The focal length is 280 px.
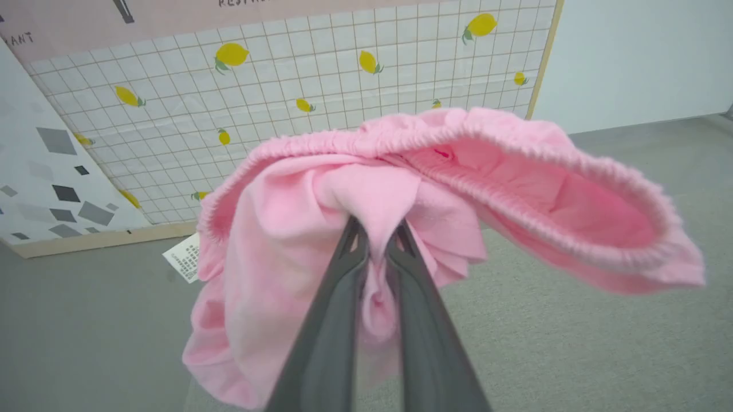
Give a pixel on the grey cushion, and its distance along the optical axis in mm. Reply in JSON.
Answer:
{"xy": [572, 344], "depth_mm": 302}

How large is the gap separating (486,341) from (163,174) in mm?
924

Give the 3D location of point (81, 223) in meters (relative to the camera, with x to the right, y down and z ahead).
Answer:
(-0.958, 0.098, 0.901)

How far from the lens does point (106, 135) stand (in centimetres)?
72.0

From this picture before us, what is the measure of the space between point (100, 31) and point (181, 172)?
1.250 feet

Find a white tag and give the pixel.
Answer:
[183, 259]

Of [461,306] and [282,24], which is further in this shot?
[282,24]

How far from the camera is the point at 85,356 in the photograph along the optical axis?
2.399 ft

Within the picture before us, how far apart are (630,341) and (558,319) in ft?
0.24

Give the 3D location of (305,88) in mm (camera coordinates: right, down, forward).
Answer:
(-153, -271, 710)

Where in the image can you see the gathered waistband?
[515, 149]

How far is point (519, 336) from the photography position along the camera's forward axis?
31.6 cm

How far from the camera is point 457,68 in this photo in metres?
0.73

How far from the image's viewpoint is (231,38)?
24.25 inches

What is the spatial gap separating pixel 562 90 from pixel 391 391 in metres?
1.15

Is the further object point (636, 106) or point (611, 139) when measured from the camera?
point (611, 139)

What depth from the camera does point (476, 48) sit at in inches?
27.56

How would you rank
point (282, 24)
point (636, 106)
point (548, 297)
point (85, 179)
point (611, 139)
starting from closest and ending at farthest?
point (548, 297)
point (282, 24)
point (85, 179)
point (636, 106)
point (611, 139)

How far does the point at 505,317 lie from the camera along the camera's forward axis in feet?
1.09

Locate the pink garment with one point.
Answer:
[275,241]

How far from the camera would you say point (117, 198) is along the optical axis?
85.0 centimetres
